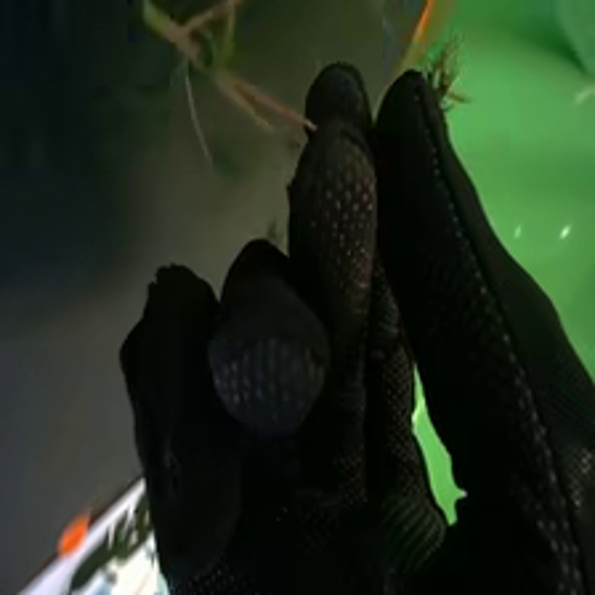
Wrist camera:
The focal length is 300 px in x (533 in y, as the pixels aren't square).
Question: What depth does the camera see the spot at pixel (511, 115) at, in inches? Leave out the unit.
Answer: 40.0

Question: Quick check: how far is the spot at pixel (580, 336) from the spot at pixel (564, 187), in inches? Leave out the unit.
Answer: 11.8

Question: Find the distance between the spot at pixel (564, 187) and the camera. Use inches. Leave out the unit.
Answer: 39.5

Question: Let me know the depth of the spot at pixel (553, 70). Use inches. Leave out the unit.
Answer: 38.2

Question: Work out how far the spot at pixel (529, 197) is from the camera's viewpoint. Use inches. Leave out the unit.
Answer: 40.6

